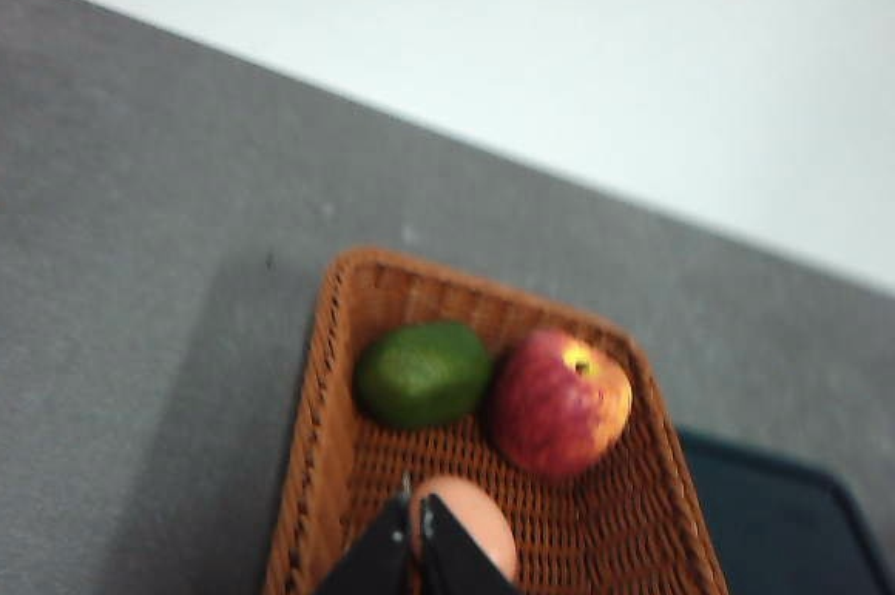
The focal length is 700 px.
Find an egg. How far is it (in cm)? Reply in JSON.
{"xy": [482, 518], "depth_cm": 30.6}
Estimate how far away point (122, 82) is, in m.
0.548
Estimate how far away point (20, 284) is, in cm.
37.3
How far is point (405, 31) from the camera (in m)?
0.630
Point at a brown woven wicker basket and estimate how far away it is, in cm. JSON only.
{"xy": [614, 538], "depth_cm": 35.8}
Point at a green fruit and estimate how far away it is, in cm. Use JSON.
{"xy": [423, 376], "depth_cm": 34.4}
